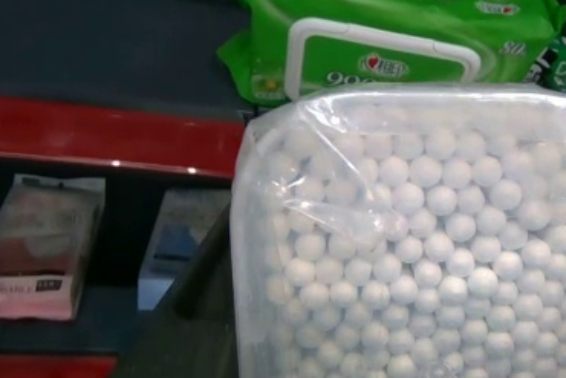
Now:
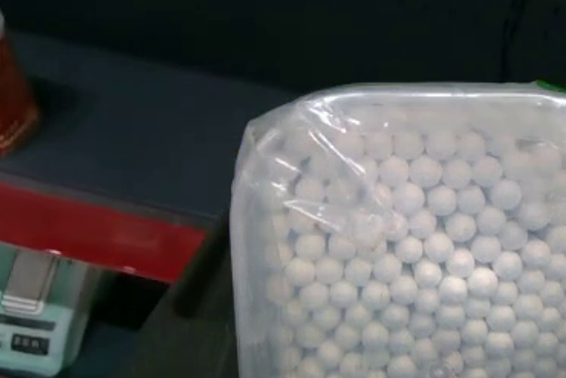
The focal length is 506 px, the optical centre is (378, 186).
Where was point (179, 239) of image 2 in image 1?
out of view
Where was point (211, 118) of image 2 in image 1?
out of view
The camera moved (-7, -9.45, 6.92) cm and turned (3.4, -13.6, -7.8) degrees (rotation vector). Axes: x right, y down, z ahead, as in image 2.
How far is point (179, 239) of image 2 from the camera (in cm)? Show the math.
Same point in image 1: out of view, so can't triangulate
Depth ≈ 29.3 cm
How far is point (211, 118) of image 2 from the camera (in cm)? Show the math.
Same point in image 1: out of view, so can't triangulate
Depth ≈ 35.3 cm
